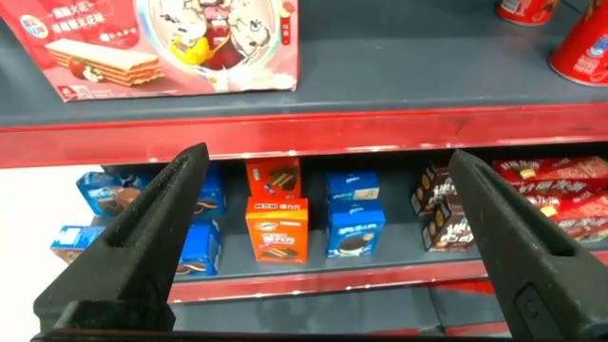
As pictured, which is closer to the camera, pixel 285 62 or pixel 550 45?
pixel 285 62

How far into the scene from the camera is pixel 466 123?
1.001ft

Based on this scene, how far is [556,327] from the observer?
7.2cm

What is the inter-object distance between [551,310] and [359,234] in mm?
492

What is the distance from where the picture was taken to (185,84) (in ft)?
0.905

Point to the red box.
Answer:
(180, 43)

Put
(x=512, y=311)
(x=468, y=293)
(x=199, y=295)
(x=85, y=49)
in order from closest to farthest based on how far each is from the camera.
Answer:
(x=512, y=311)
(x=85, y=49)
(x=199, y=295)
(x=468, y=293)

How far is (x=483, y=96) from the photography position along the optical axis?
308mm

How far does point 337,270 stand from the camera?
60.6 cm

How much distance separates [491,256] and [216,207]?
599 millimetres

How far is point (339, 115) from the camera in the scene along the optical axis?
0.954 ft

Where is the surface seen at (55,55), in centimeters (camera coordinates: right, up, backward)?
(-19.8, 9.5, -24.5)

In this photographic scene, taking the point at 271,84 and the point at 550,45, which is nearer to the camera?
the point at 271,84

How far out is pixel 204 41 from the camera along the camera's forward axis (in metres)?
0.249

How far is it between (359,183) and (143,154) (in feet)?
1.206

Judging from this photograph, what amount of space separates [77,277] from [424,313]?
101.3 centimetres

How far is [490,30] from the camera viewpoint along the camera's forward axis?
1.318 ft

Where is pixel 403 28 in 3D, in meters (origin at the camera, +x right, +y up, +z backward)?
(0.128, 0.188, -0.397)
